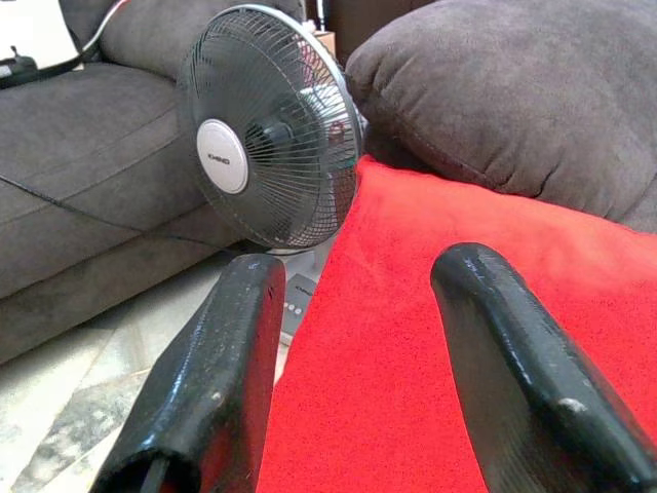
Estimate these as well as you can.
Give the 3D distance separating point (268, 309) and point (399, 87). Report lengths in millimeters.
321 mm
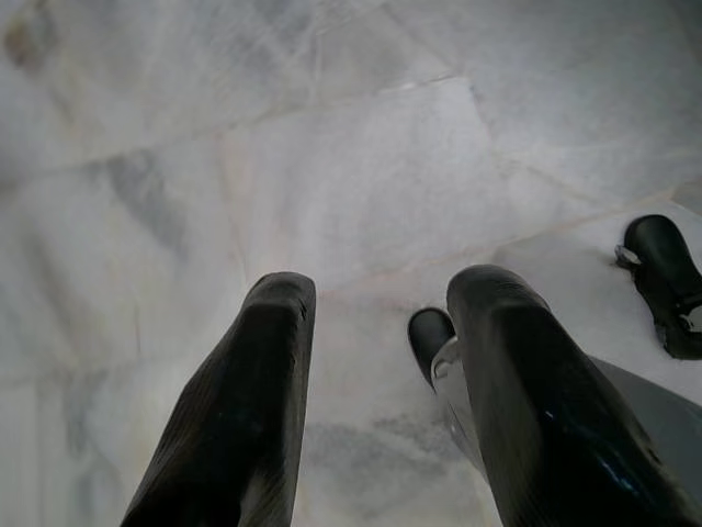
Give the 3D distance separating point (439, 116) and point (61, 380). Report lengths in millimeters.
714 mm
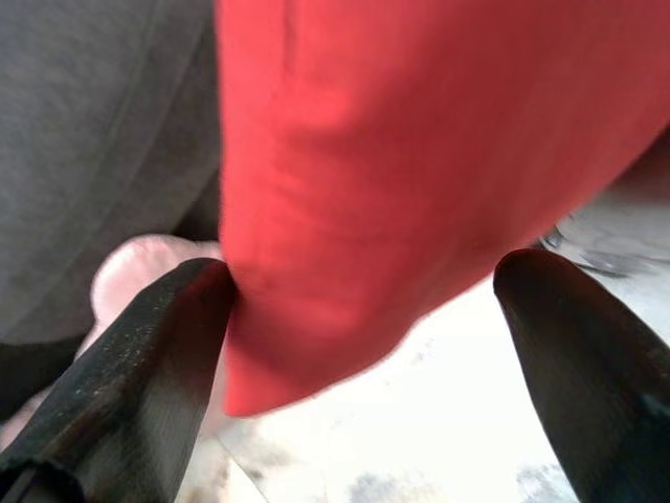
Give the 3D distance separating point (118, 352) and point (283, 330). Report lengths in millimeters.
37 mm
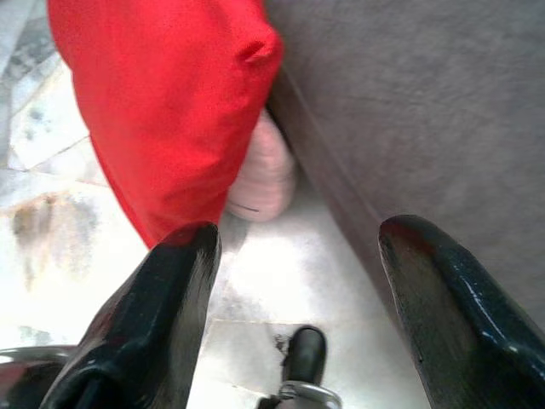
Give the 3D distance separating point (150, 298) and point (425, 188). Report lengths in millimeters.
210 mm
